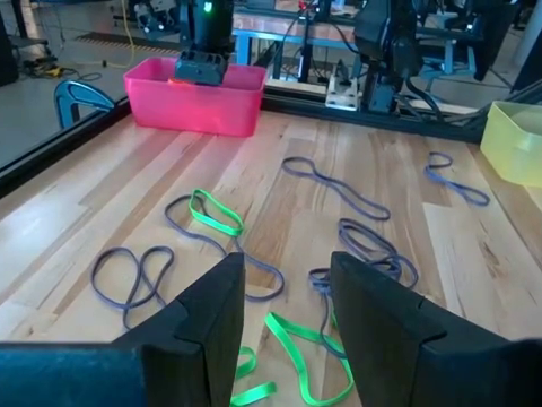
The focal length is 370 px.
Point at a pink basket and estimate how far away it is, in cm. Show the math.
Pixel: (172, 105)
Edge pixels: (125, 89), (260, 102)
Apparent span = sqrt((260 - 125)^2 + (102 - 89)^2) = 136 px
Actual span ≈ 17.6 cm
Depth = focal length * actual span / apparent span = 370 * 17.6 / 136 = 47.9 cm
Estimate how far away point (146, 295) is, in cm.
26.4
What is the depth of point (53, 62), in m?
3.579
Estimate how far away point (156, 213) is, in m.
0.347
